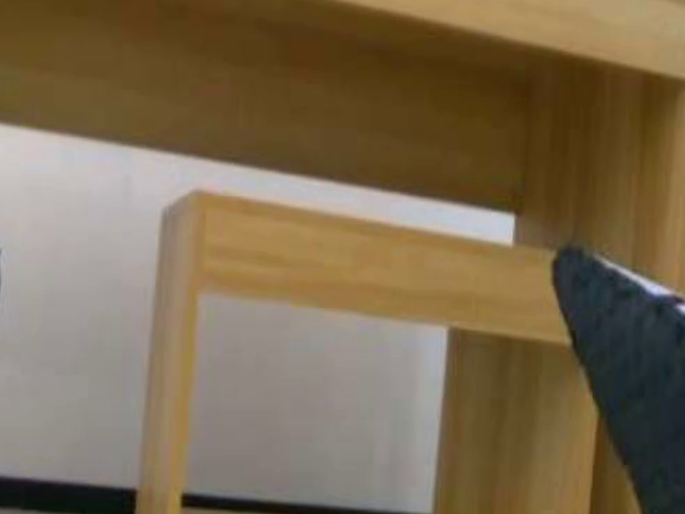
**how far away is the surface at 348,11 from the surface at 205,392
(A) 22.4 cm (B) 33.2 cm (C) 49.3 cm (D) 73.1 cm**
(D)

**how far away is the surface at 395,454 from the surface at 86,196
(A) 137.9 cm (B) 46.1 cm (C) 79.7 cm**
(C)

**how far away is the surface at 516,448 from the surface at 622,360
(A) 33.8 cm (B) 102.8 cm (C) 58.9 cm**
(B)

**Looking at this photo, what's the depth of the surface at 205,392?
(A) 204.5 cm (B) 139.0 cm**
(B)

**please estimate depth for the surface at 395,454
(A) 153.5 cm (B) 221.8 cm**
(A)

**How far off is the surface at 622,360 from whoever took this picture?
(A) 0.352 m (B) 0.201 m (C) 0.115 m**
(C)

